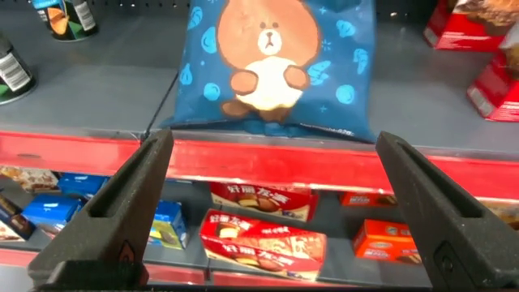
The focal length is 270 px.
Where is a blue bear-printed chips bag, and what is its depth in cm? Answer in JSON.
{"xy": [274, 75], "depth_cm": 22.0}
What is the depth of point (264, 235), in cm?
51.7
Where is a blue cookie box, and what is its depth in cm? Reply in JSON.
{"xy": [51, 210], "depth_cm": 52.8}
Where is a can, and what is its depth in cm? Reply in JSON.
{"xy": [66, 15], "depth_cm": 38.3}
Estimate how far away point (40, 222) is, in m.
0.54
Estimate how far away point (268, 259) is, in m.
0.52
